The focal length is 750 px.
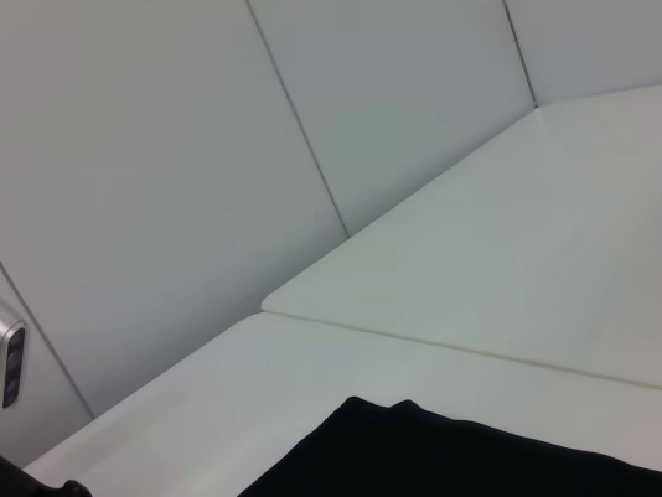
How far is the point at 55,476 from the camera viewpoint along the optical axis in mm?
697

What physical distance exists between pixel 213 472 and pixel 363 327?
0.657 feet

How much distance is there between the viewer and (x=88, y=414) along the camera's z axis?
33.27 inches

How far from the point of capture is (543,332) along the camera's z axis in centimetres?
57.3

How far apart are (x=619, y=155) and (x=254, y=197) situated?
424 mm

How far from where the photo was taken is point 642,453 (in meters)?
0.421

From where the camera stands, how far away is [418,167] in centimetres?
105.4

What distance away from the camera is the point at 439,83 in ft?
3.462

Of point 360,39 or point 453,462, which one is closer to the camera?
point 453,462

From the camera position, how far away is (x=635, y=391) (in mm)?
471

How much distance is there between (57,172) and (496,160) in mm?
555

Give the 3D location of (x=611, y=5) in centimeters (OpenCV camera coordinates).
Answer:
(36.6, -31.8, 99.4)

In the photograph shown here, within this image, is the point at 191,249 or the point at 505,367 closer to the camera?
the point at 505,367

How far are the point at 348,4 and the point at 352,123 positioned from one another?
0.488 ft

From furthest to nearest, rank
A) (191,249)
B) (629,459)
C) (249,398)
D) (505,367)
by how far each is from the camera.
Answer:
(191,249) → (249,398) → (505,367) → (629,459)

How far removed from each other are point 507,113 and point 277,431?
705mm

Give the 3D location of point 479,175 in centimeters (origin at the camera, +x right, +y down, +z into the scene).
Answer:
(19.3, -9.5, 98.0)

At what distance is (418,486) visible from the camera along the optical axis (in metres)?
0.465

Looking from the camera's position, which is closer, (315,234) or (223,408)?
(223,408)

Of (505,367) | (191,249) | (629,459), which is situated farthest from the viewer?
(191,249)

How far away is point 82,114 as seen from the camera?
2.635 ft

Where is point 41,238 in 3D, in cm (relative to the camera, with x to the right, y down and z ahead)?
(-30.7, -1.1, 79.8)

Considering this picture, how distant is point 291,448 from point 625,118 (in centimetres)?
62.9
